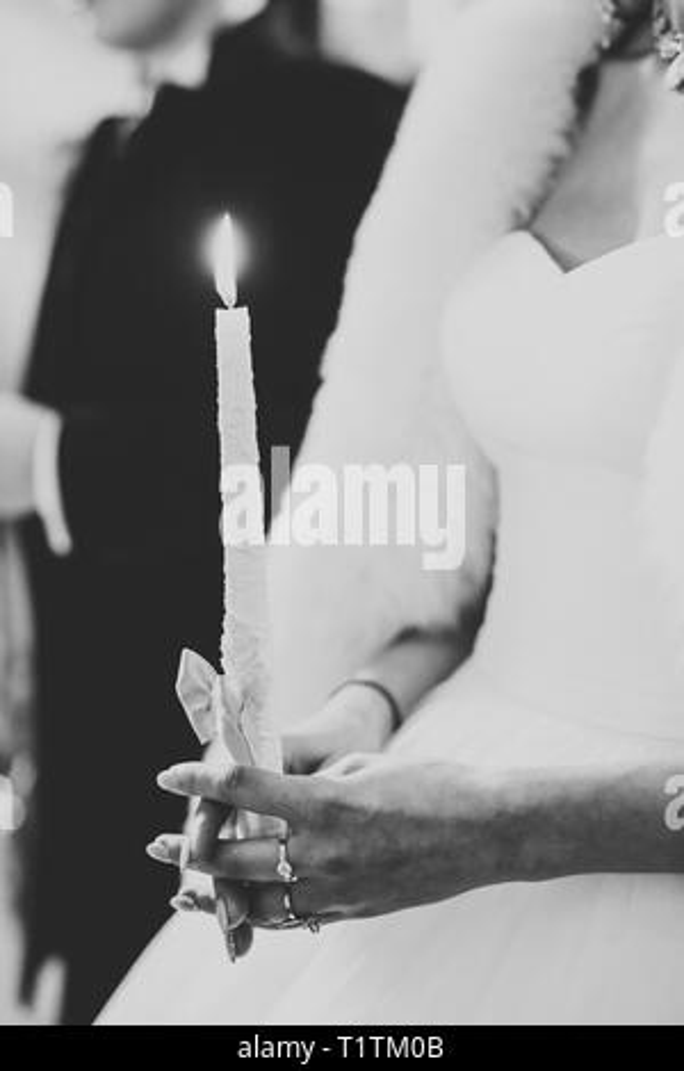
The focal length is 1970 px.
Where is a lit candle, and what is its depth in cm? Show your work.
Location: (254, 536)
Edges: (226, 217), (258, 764)
Apparent size = sqrt((258 - 226)^2 + (764 - 217)^2) = 548 px
Physical size ≈ 25.4 cm
Depth = focal length * physical size / apparent size = 1970 * 25.4 / 548 = 91.3 cm
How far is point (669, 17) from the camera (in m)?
0.995
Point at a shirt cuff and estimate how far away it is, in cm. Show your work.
Location: (51, 486)
Edges: (44, 415), (58, 557)
Apparent size = sqrt((58 - 44)^2 + (557 - 415)^2) = 143 px
Physical size ≈ 7.8 cm
Depth = focal length * physical size / apparent size = 1970 * 7.8 / 143 = 107.5 cm
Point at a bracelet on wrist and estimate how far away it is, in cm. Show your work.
Location: (379, 691)
Edges: (349, 680), (404, 718)
Apparent size = sqrt((404 - 349)^2 + (718 - 680)^2) = 67 px
Physical size ≈ 3.5 cm
Depth = focal length * physical size / apparent size = 1970 * 3.5 / 67 = 102.9 cm
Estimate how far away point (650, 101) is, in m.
1.009
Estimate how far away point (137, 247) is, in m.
1.074
